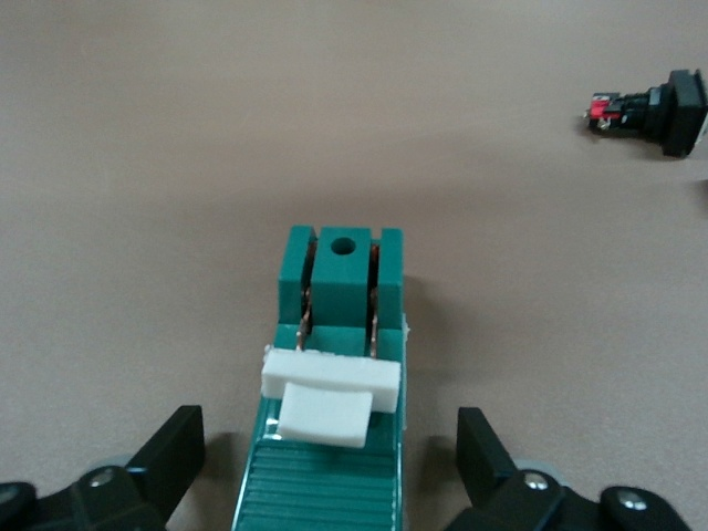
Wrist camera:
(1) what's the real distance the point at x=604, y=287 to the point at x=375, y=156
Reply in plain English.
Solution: I get 150 millimeters.
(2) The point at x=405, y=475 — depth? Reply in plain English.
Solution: Looks like 143 millimeters.
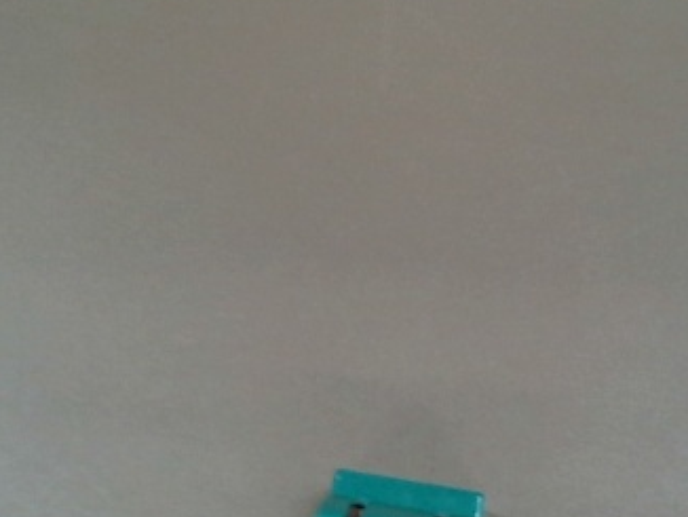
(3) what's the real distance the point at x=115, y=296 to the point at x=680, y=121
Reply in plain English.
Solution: I get 225 millimeters.
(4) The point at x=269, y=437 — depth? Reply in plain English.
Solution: Looks like 265 millimeters.
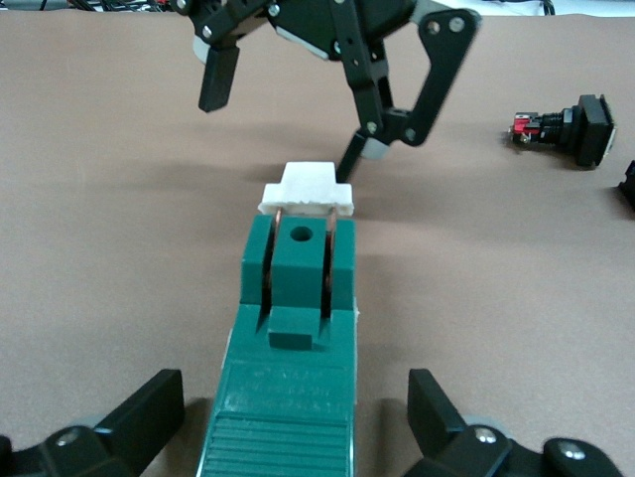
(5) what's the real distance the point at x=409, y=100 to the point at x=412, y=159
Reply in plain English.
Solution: I get 104 millimeters.
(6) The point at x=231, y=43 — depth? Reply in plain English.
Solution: Looks like 230 millimeters.
